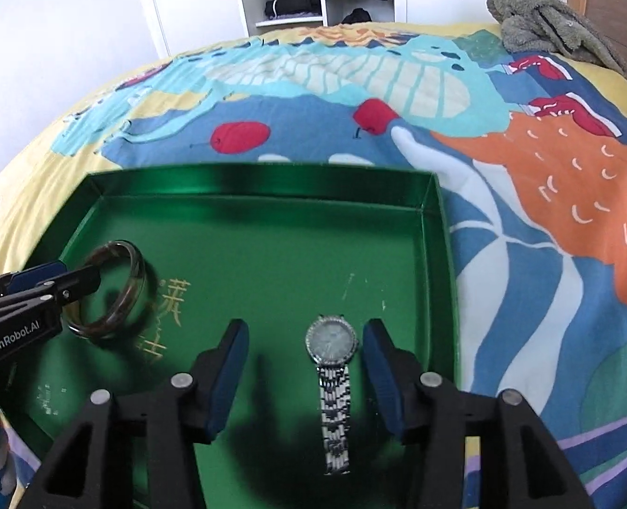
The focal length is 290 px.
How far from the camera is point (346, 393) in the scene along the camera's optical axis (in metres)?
0.12

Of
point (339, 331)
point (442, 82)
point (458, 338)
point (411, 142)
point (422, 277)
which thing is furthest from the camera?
point (442, 82)

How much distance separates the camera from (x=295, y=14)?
1064 mm

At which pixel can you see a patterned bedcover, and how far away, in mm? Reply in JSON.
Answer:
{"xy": [545, 215], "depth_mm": 147}

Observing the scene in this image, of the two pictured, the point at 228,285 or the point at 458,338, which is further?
the point at 228,285

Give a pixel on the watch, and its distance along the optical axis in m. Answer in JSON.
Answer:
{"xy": [332, 346], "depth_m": 0.126}

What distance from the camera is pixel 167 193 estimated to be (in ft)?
0.68

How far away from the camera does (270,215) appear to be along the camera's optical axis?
0.19 meters

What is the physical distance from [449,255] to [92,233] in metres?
0.27

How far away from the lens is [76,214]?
0.648ft

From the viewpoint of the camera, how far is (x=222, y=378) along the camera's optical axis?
8.3 cm

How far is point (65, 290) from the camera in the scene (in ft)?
0.38

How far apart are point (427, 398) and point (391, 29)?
85.2 cm

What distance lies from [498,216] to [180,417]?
0.573 ft

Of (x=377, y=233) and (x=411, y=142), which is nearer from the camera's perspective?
(x=377, y=233)

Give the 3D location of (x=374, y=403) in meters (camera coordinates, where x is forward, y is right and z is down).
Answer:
(0.117, 0.028, 0.068)

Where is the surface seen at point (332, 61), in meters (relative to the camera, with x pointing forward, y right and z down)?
(0.369, 0.031, -0.295)

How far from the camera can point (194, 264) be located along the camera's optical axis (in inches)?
6.71

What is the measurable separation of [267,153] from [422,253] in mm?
146
